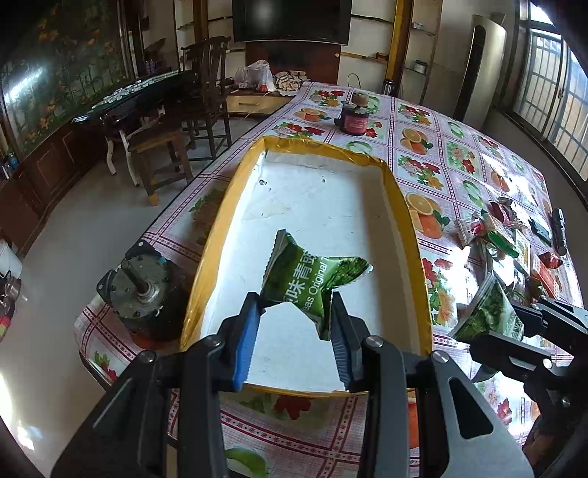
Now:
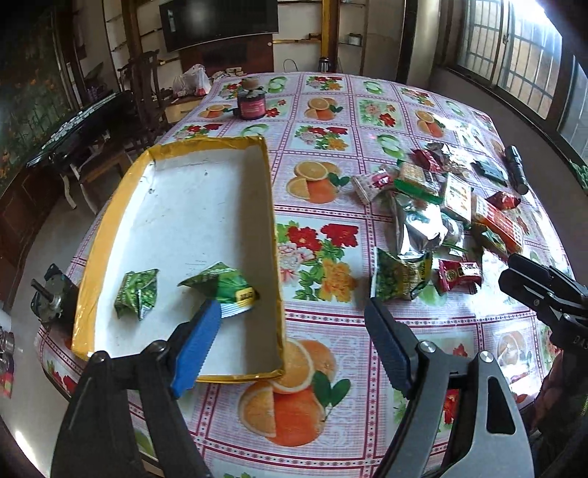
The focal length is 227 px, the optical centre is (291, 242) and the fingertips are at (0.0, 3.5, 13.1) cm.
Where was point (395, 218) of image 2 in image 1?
[485, 264]
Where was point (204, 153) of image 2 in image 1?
[323, 159]
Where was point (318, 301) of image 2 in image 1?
[436, 325]
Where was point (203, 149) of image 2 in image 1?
[322, 155]
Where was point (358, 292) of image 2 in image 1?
[460, 321]
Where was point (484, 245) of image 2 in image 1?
[534, 295]
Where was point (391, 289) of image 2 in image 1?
[485, 322]
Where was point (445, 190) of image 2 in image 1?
[515, 245]
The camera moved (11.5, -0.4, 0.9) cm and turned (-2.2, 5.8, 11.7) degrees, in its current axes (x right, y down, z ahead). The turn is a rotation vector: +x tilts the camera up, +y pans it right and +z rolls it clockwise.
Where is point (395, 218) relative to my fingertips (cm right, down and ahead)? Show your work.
Match in image 1: (485, 264)
Lens distortion: too large to triangulate
Depth by eye ≈ 22.8 cm
Right of the camera ≈ 11.4 cm
Down from the camera ≈ -2.6 cm
Offset = (right, down, depth) − fingertips = (11.4, -2.6, 22.8) − (0.0, 3.5, 13.1) = (11.4, -6.1, 9.7) cm
If I closed now, would that point be between the fingertips? no
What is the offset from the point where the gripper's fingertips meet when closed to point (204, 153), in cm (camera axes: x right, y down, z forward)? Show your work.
Match in image 1: (323, 159)
Lens distortion: too large to triangulate
Depth by eye ≈ 29.8 cm
Right of the camera ≈ -12.8 cm
Down from the camera ≈ -13.1 cm
Offset = (right, down, depth) − fingertips = (-12.8, -13.1, 29.8) − (0.0, 3.5, 13.1) = (-12.8, -16.6, 16.7) cm
If I closed now, would that point be between the fingertips? no
